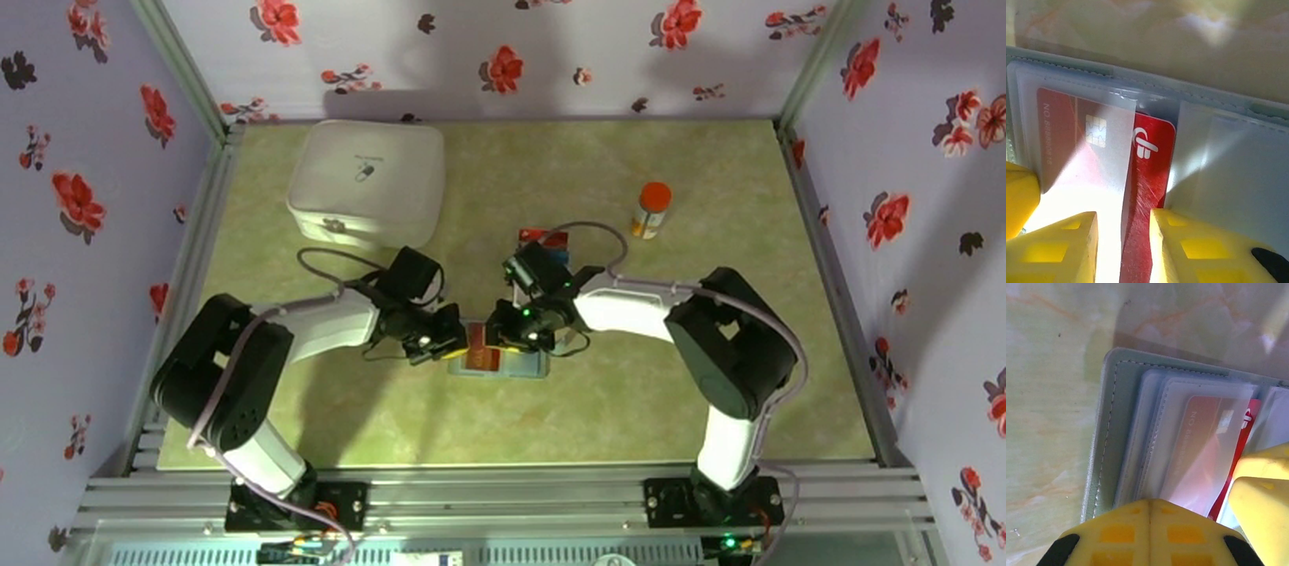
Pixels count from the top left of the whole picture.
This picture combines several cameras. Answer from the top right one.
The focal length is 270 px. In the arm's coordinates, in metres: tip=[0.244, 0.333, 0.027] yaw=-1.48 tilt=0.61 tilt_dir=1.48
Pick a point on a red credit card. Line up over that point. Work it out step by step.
Red credit card: pixel (1151, 159)
Where the gripper would land: (1139, 206)
Offset right in the image ≈ 0.005 m
Offset up in the image ≈ 0.022 m
Image right, in the arm's axes = (cos(yaw), sin(yaw)) = (cos(-1.48), sin(-1.48)) = (0.091, -0.996)
Image up, in the arm's axes = (-sin(yaw), cos(yaw)) = (0.996, 0.091)
Move = offset right × image right + offset up × image up = 0.005 × (0.091, -0.996) + 0.022 × (0.996, 0.091) = (0.022, -0.003) m
Target = tip + move = (0.244, 0.333) + (0.022, -0.003) = (0.266, 0.330) m
Distance to move = √(0.022² + (-0.003)²) = 0.022 m
Lined up before the move (within 0.02 m)? 0.022 ≥ 0.02, so no
